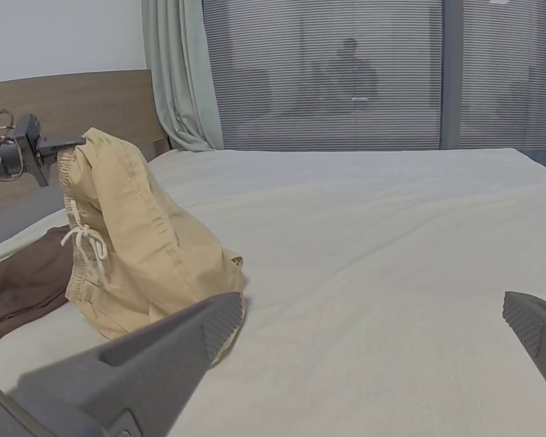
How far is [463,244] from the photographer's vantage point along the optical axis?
0.560 m

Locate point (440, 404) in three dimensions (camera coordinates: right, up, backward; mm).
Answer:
(188, -250, -301)

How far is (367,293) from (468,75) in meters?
1.256

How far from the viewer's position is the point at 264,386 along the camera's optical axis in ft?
1.315

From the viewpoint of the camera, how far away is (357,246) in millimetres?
647

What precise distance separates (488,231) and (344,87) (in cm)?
112.6

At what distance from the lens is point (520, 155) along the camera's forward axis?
967 mm

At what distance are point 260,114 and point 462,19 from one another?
1214 millimetres

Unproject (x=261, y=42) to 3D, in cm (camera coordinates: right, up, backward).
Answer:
(-11.1, 93.5, -141.4)

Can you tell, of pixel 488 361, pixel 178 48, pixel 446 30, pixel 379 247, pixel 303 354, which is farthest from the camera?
pixel 178 48

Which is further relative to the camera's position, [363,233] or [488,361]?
[363,233]

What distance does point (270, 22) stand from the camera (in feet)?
4.424

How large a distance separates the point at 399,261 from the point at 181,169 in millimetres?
1082

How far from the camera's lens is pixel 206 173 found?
4.196 ft

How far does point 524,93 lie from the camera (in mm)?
980

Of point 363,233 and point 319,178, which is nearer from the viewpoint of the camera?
point 363,233

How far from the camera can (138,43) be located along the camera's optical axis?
4.549ft

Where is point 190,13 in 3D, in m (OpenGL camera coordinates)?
(-0.500, 1.009, -1.292)

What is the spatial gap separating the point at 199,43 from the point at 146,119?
0.482 metres

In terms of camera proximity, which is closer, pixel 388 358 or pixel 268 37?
pixel 388 358

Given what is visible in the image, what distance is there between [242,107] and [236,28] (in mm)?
450

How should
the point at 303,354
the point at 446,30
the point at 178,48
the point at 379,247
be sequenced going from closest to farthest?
the point at 303,354 → the point at 379,247 → the point at 446,30 → the point at 178,48

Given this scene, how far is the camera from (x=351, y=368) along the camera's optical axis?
1.285 ft
